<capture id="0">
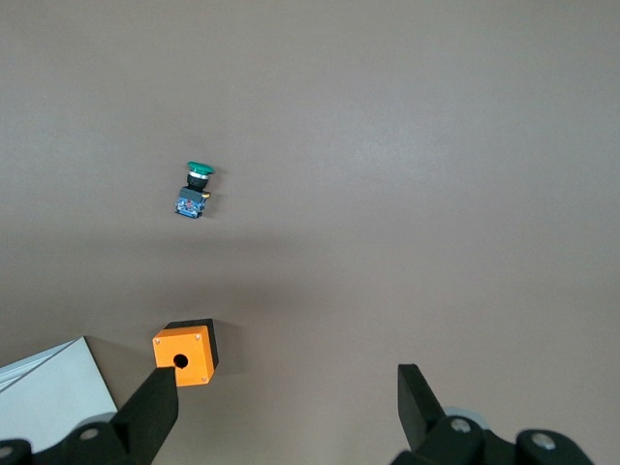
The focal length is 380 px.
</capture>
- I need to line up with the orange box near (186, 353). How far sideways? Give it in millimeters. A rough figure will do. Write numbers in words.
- left by one hundred sixty-eight millimetres
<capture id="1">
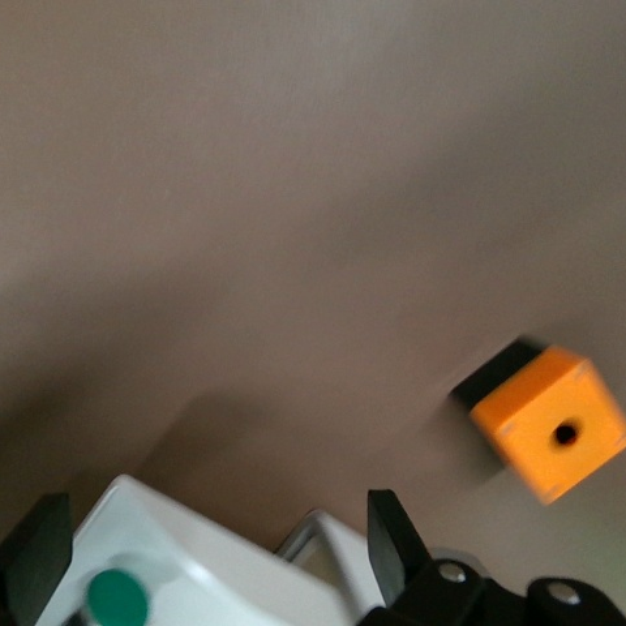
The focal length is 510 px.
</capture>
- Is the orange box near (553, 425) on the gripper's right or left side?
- right
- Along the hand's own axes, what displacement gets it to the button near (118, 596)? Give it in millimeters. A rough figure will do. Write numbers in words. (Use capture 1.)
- left by sixty-one millimetres / down by one hundred seven millimetres / forward by one hundred millimetres
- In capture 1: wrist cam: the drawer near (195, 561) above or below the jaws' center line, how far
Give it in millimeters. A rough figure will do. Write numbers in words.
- down by eighty-eight millimetres
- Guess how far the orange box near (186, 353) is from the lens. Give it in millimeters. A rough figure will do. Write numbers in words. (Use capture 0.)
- five hundred thirty-nine millimetres
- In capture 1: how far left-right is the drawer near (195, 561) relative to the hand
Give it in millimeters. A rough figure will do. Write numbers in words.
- left by nineteen millimetres
